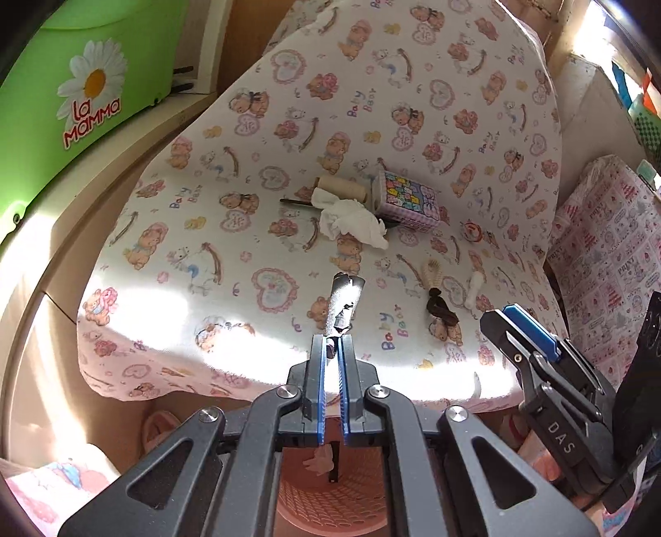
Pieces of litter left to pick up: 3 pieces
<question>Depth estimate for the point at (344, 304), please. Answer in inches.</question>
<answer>5.4</answer>
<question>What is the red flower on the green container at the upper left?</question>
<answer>The flower is white, a daisy</answer>
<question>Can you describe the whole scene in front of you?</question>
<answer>I'm looking down at a surface covered with a pale pink cloth printed with teddy bears, with a crumpled white tissue, a small patterned box and a few other small items on it. My dark gripper is holding a shiny silvery piece above the near edge of the cloth, and a pink basket sits below. A green container with a daisy on it is at the upper left.</answer>
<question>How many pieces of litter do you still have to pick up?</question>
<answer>I still have 3 pieces of litter to pick up.</answer>
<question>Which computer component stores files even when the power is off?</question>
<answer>The hard drive or SSD</answer>
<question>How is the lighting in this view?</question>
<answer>Bright, with sunlit glare on the cloth</answer>
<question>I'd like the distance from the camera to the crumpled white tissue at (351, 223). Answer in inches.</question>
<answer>8.5</answer>
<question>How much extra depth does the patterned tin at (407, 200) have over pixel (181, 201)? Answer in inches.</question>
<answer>1.9</answer>
